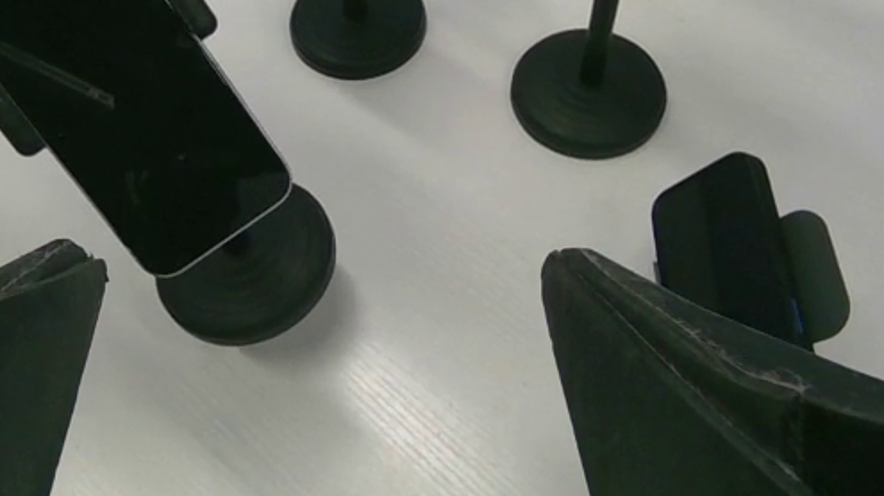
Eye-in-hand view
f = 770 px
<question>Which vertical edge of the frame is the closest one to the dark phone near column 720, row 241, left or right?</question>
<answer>Right</answer>
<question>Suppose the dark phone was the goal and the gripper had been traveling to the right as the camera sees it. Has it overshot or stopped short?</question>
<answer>Stopped short</answer>
